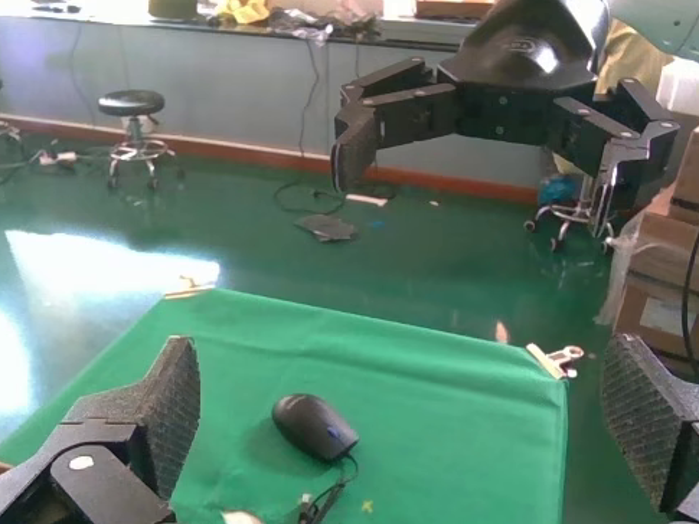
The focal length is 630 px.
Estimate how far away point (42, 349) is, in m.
1.952
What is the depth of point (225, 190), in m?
3.035
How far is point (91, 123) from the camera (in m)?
3.594
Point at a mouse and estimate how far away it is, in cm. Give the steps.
Location: (313, 426)
Edge pixels: (283, 397), (342, 457)
Apparent size = √((342 − 283)² + (457 − 397)²) = 84 px
Real size ≈ 9.6 cm
Depth = focal length × real size / apparent size = 630 × 9.6 / 84 = 72.0 cm
